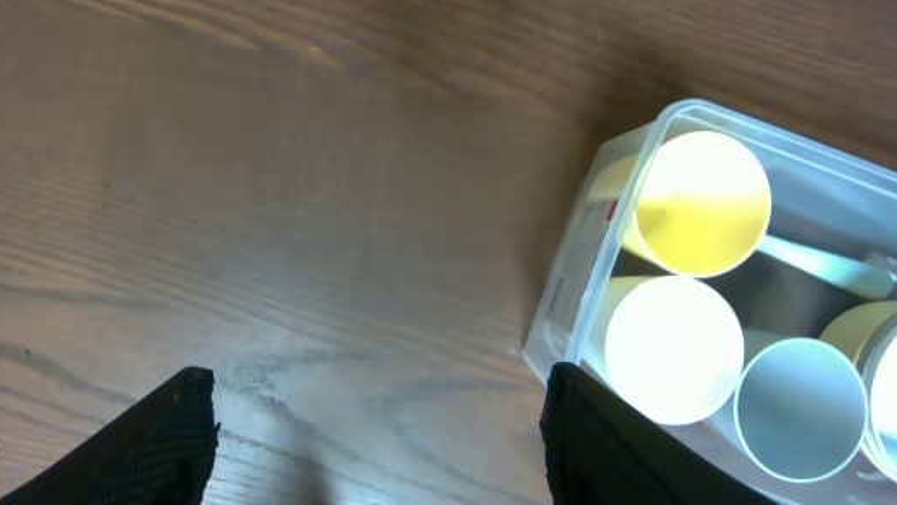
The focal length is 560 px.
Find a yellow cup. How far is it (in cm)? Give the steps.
Pixel: (698, 226)
Opposite edges: (679, 273), (731, 138)
Apparent size = sqrt((731 - 679)**2 + (273 - 138)**2) = 145 px
Real size ~ 7.7 cm
Depth = focal length * real size / apparent size = 560 * 7.7 / 145 = 29.7 cm
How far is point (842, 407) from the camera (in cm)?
30.8
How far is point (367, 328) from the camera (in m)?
0.378
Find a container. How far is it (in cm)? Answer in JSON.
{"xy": [842, 200], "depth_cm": 33.8}
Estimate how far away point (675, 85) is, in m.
0.388
